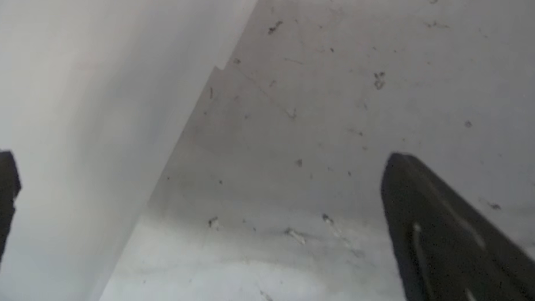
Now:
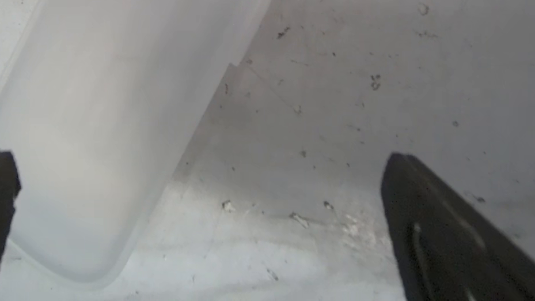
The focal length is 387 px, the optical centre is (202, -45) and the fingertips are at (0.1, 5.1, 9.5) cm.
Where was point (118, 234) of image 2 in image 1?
[94, 258]
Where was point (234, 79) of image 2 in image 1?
[220, 82]
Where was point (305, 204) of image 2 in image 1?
[301, 218]
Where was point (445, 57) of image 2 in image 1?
[456, 50]
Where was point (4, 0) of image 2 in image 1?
out of view
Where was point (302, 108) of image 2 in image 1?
[297, 111]
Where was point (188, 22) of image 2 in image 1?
[165, 19]
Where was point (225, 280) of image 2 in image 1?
out of view
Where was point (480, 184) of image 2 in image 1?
[494, 189]
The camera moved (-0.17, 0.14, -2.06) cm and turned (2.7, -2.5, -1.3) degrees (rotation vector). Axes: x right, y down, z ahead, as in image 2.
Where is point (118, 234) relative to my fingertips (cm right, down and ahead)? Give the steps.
Same point in image 1: (94, 258)
Lens distortion: small
Without the rotation = (94, 258) rotated by (-2.7, 2.5, 1.3) degrees = (101, 282)
Parallax in y = 282 − 234 = 48 px
Pixels from centre = 282 − (-45) = 327 px
Depth = (focal length × move down − pixels from centre × move ahead) / parallax = (387 × 0.14 − 327 × (-2.06)) / 48 = (54.18 − (-673.62)) / 48 = 727.8 / 48 = 15.2 cm
Right of the camera ≈ -3.3 cm
Down from the camera ≈ 10.2 cm
From the fingertips = (right, down, depth) − fingertips = (-3.3, 10.2, 15.2) − (0.1, 5.1, 9.5) = (-3.4, 5.1, 5.7) cm
Between the fingers? no
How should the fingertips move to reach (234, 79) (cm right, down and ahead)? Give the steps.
Same point in image 1: (220, 82)
Lens distortion: small
Without the rotation = (220, 82) rotated by (-2.7, 2.5, 1.3) degrees = (234, 104)
Parallax in y = 104 − 79 = 25 px
Pixels from centre = 104 − (-45) = 149 px
Depth = (focal length × move down − pixels from centre × move ahead) / parallax = (387 × 0.14 − 149 × (-2.06)) / 25 = (54.18 − (-306.94)) / 25 = 361.12 / 25 = 14.4 cm
Right of the camera ≈ 1.2 cm
Down from the camera ≈ 4.3 cm
From the fingertips = (right, down, depth) − fingertips = (1.2, 4.3, 14.4) − (0.1, 5.1, 9.5) = (1.1, -0.8, 4.9) cm
Between the fingers? no
